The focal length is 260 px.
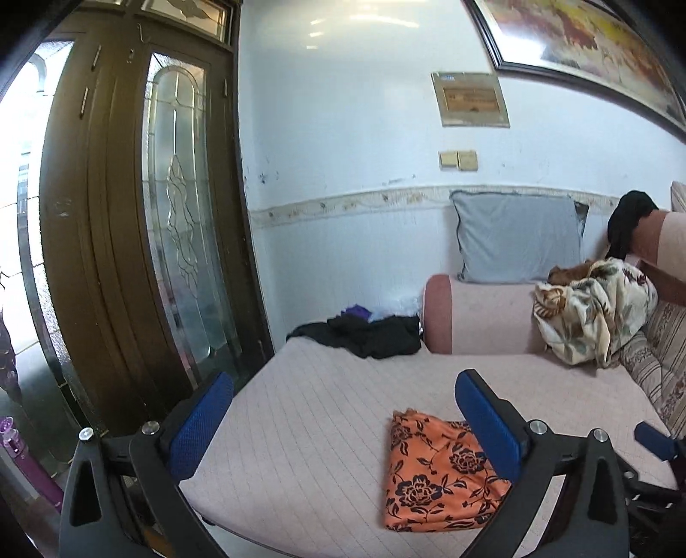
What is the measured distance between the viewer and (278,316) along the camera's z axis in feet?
4.609

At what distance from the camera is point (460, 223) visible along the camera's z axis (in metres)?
0.922

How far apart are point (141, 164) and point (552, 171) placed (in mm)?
1613

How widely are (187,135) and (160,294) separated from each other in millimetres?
664

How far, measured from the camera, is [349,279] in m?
1.222

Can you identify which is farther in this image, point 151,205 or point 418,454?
point 151,205

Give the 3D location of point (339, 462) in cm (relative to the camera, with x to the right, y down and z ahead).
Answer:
(-0.8, 35.0, 46.1)

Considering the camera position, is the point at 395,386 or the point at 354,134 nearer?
the point at 395,386

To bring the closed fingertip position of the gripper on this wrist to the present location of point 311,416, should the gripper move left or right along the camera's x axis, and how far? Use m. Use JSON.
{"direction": "left", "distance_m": 0.080}

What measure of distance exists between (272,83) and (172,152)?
0.686 metres

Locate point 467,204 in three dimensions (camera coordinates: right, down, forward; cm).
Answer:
(48.1, -34.2, 89.2)

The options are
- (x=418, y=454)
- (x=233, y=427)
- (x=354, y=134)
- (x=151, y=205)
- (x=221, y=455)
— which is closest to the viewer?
(x=418, y=454)

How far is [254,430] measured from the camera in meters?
0.567

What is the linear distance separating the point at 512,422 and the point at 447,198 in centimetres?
108.3

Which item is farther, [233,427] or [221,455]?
[233,427]

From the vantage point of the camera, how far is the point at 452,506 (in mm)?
278

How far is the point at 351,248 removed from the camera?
1176 mm

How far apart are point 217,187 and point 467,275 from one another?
1120mm

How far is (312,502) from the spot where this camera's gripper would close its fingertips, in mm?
428

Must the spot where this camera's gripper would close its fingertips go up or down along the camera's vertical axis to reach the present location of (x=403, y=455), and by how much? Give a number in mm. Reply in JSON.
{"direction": "down", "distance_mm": 248}

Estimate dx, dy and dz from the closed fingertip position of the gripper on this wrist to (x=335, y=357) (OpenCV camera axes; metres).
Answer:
(-0.028, 0.185, 0.753)

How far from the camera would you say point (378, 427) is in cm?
55.2

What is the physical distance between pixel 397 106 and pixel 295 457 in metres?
1.295

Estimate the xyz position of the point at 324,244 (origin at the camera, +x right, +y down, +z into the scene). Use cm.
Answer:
(-8.7, -22.5, 121.0)

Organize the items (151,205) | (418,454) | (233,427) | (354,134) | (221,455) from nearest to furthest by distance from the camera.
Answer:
(418,454)
(221,455)
(233,427)
(151,205)
(354,134)

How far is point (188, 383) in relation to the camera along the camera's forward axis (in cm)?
83.8

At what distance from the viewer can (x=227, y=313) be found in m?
1.094
